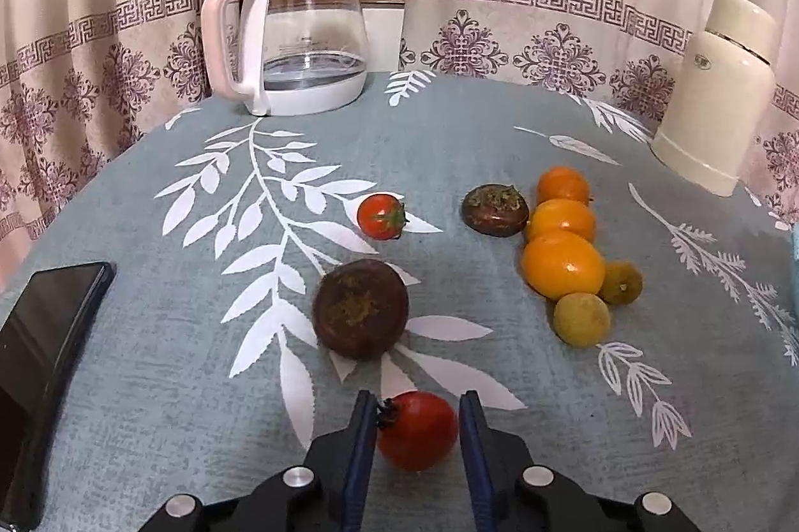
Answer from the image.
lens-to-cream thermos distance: 28 cm
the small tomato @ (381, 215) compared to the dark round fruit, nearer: The dark round fruit
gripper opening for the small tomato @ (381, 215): 3 cm
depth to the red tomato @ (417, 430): 11 cm
